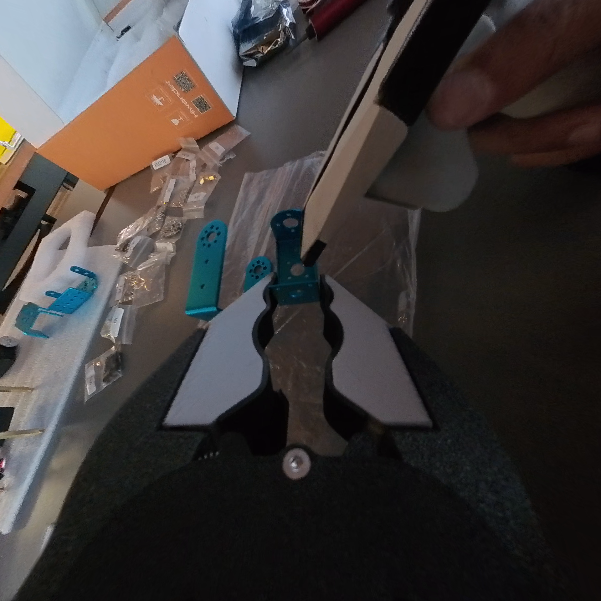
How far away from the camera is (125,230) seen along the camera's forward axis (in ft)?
1.077

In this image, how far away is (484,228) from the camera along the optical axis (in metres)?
0.149

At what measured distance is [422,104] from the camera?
79 millimetres

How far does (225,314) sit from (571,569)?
0.542 ft

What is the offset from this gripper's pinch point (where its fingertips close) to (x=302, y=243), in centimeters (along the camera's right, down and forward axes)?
(0.1, -1.2, -3.5)

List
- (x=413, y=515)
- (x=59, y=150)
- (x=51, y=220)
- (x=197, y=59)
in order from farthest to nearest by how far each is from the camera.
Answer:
1. (x=51, y=220)
2. (x=59, y=150)
3. (x=197, y=59)
4. (x=413, y=515)

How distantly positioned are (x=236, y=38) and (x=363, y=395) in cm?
46.6

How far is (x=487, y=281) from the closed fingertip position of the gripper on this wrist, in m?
0.104

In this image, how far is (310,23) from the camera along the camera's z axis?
278 mm

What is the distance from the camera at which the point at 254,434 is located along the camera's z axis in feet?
0.529

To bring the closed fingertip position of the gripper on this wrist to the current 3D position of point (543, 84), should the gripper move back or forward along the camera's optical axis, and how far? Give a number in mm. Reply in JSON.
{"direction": "back", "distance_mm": 56}

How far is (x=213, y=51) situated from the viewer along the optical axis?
28.6cm

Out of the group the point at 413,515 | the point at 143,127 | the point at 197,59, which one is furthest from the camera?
the point at 143,127

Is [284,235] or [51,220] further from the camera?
[51,220]

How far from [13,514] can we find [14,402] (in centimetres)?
13.4

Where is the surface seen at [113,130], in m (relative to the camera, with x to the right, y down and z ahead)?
(-0.238, -0.217, 0.322)

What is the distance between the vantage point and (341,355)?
3.26 inches

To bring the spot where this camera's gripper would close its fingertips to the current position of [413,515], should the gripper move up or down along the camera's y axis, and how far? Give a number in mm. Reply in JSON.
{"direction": "down", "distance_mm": 52}

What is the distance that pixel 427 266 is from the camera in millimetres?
156

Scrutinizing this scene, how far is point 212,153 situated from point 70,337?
27.8cm

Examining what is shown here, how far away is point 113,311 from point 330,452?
280mm

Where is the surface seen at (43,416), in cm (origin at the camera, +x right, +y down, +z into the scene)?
(-28.1, 12.7, 27.7)

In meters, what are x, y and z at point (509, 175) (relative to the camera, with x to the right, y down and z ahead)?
(0.127, -0.076, 0.153)

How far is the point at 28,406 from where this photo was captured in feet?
0.972

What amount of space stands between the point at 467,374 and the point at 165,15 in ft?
1.805

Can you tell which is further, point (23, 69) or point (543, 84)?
point (23, 69)

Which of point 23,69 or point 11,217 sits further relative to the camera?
point 11,217
